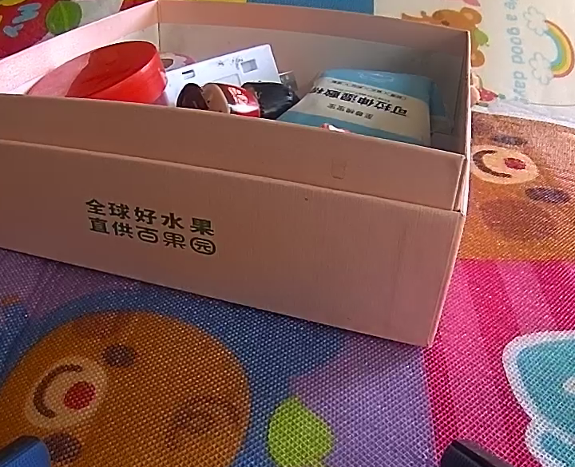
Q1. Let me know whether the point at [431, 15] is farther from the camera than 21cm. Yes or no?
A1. Yes

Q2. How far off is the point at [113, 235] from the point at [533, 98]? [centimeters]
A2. 36cm

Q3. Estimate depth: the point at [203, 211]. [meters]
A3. 0.19m

